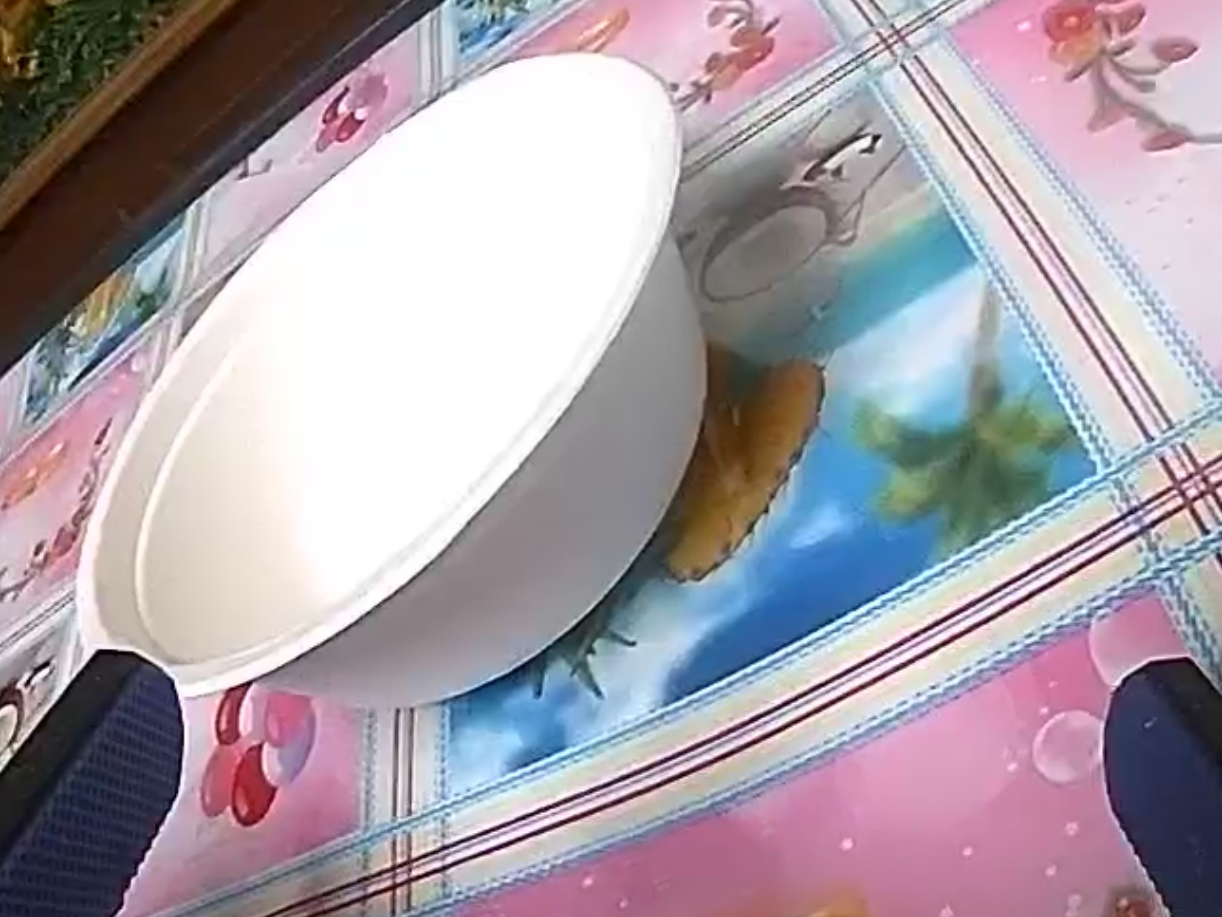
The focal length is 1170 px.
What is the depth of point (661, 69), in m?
0.33
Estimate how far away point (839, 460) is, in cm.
19.1
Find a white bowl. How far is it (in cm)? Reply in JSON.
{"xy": [429, 416], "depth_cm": 26.0}
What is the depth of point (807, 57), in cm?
28.2
